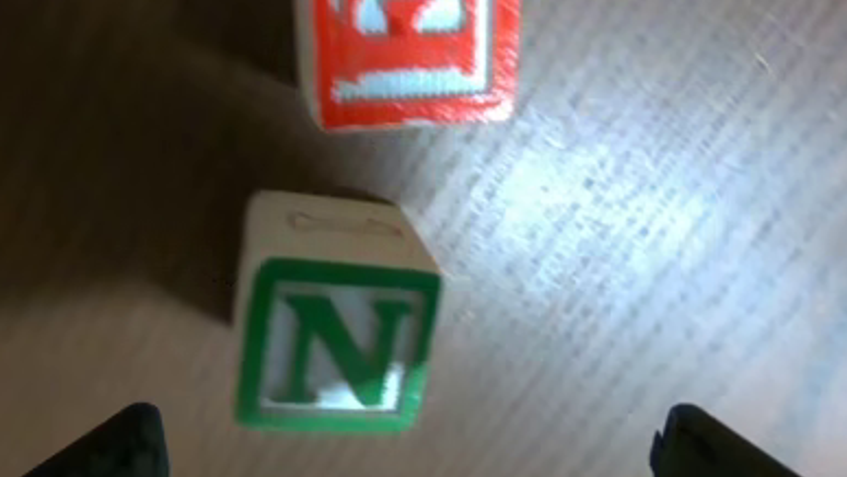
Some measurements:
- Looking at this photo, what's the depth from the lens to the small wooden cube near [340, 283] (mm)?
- 106mm.
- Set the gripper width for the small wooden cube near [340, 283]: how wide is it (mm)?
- About 30mm, judging by the image.
